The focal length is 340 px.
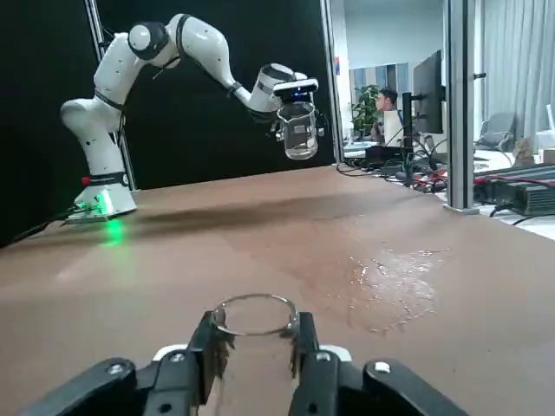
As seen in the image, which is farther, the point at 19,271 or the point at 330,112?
the point at 330,112

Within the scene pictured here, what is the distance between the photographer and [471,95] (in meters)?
0.676

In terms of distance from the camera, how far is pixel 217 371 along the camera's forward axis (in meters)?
0.128

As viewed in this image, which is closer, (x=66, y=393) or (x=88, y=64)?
(x=66, y=393)

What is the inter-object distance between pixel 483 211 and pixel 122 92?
3.491 feet

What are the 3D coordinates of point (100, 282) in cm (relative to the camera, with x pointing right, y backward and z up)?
(-30.9, -57.7, -12.7)

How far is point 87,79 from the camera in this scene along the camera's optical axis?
148.5cm

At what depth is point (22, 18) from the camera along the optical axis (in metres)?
1.145

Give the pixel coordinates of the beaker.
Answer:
(301,130)

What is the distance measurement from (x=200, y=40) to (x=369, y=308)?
80.6 centimetres

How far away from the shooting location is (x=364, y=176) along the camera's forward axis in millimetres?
1390

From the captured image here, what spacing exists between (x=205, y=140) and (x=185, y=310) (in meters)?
1.478

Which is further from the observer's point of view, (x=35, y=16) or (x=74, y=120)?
(x=35, y=16)

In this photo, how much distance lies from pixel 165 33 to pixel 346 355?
973mm

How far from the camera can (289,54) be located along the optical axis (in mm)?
1748

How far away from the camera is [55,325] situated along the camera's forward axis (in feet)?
1.466

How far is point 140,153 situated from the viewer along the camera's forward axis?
1.800 meters

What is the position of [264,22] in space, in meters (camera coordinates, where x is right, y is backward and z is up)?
(-0.070, -1.701, 0.956)
